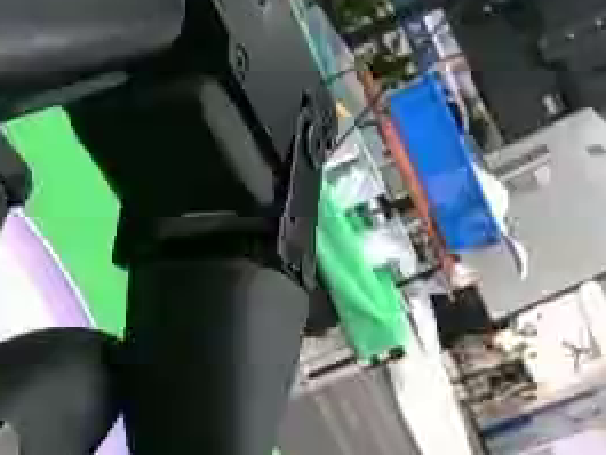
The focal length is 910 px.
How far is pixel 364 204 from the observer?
4.485 ft

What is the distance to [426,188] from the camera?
4.526 ft

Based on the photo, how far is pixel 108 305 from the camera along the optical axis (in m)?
0.527

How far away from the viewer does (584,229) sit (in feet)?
5.101

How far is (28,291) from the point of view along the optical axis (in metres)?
0.418
